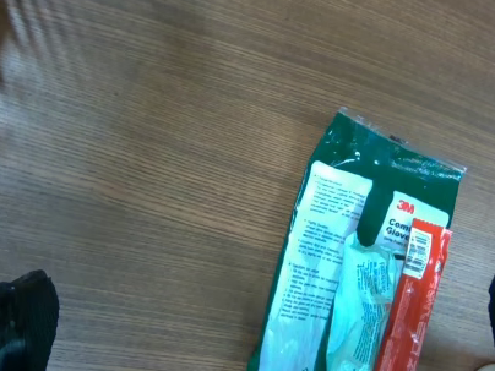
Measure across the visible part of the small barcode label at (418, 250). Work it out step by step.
Physical size ≈ 3.2 cm
Edge pixels: (413, 276), (422, 232)
Size in pixels = √((422 - 413)² + (276 - 232)²) = 45 px
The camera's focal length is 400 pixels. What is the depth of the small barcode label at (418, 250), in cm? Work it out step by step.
Distance = focal length × physical size / size in pixels = 400 × 3.2 / 45 = 28.4 cm
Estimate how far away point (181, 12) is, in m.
0.294
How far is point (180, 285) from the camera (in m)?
0.281
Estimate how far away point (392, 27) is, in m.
0.342
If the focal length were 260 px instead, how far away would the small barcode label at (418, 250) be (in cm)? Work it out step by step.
Distance = focal length × physical size / size in pixels = 260 × 3.2 / 45 = 18.5 cm
